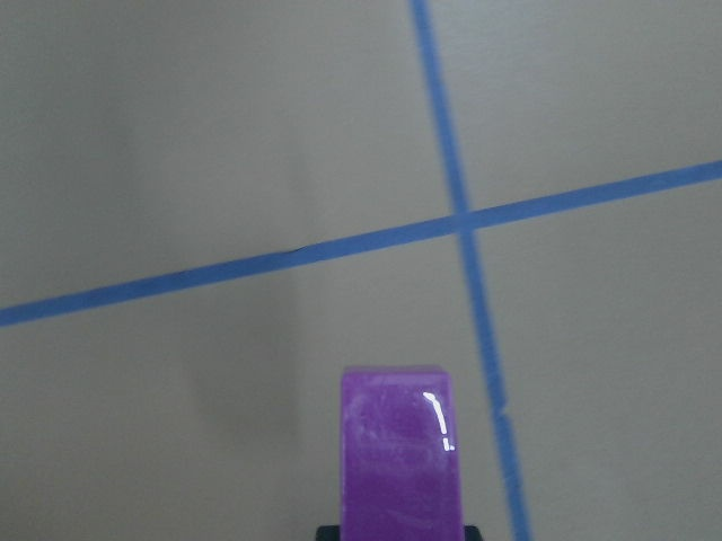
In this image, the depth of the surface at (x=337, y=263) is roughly 28.9 centimetres.
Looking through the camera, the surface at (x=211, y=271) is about 28.9 centimetres away.
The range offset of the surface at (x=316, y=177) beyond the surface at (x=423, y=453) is 14.5 centimetres.
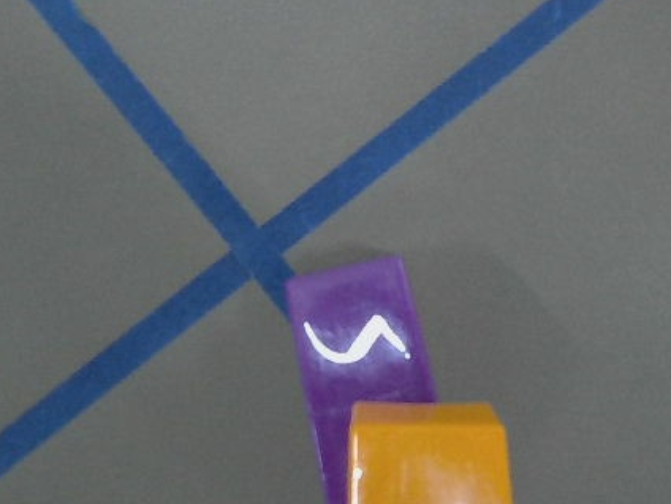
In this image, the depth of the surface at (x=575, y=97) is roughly 20.4 centimetres.
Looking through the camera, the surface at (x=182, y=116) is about 20.8 centimetres away.
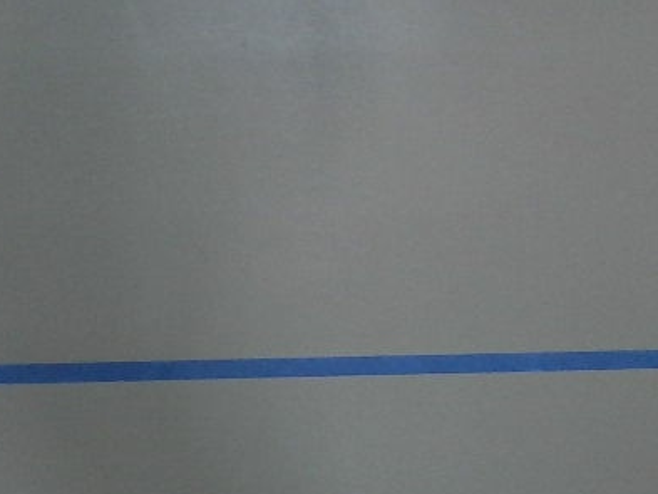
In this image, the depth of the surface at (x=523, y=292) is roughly 40.8 centimetres.
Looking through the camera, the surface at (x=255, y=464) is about 39.2 centimetres away.
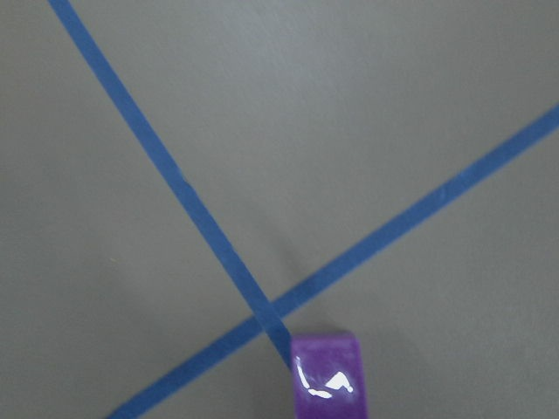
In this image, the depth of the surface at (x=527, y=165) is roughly 21.0 centimetres.
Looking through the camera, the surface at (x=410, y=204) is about 21.0 centimetres away.
